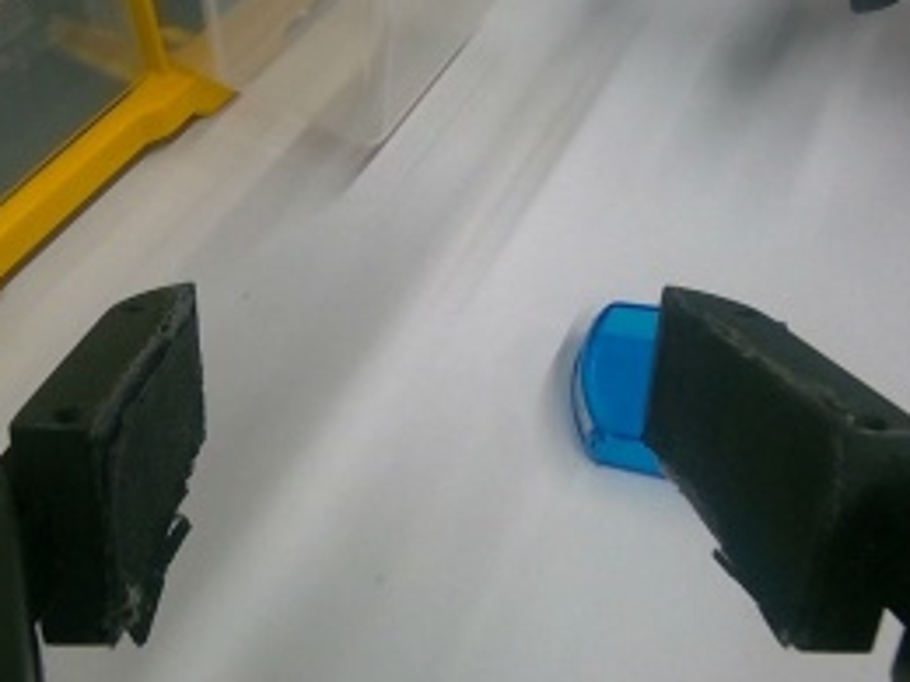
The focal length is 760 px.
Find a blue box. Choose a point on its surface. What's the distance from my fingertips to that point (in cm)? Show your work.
Where the fingertips would meet: pixel (425, 341), depth: about 11.4 cm
Blue box: pixel (617, 386), depth: about 22.8 cm
Forward = object depth - fingertip depth = 22.8 - 11.4 = 11.4 cm
Right of the fingertips: about 6.7 cm
Down from the fingertips: about 2.1 cm
Distance = sqrt(forward^2 + right^2 + down^2) = sqrt(11.4^2 + 6.7^2 + 2.1^2) = 13.4 cm
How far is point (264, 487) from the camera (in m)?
0.224
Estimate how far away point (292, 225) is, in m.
0.282
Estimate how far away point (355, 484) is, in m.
0.225
